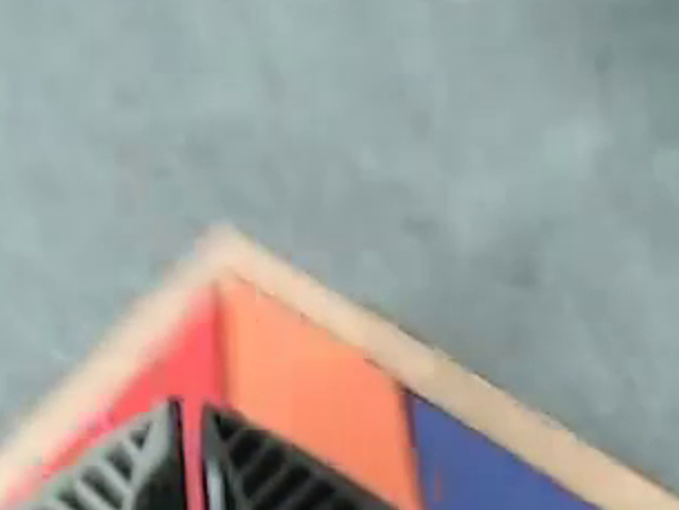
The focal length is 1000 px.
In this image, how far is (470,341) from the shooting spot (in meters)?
0.218

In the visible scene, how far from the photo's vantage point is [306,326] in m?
0.218

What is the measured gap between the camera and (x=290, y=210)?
249mm

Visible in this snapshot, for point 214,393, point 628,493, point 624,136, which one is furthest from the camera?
point 624,136

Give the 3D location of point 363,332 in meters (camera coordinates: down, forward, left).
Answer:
(0.017, 0.216, -0.005)

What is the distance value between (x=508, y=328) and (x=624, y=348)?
0.94 inches

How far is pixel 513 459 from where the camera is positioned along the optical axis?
19.2 centimetres

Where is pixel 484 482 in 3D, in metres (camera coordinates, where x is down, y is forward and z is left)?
(0.043, 0.190, -0.027)

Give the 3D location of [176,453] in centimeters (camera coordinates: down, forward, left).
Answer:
(2.4, 11.9, 2.0)

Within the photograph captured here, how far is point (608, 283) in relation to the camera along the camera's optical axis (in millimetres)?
221

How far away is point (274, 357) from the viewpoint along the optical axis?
0.705ft

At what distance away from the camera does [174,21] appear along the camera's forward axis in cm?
30.0

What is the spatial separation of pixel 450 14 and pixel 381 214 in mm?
70

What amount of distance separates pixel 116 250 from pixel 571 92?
0.120 meters

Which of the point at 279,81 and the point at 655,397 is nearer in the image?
the point at 655,397

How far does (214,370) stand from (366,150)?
0.074 metres

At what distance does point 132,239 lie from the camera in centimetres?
25.3

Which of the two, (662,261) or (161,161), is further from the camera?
(161,161)

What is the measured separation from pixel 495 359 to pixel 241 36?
0.129 m

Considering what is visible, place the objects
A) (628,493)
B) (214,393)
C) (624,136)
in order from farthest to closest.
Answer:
(624,136)
(214,393)
(628,493)

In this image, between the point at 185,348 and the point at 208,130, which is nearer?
the point at 185,348

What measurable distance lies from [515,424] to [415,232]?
0.058 metres

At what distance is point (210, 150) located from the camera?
0.266 meters
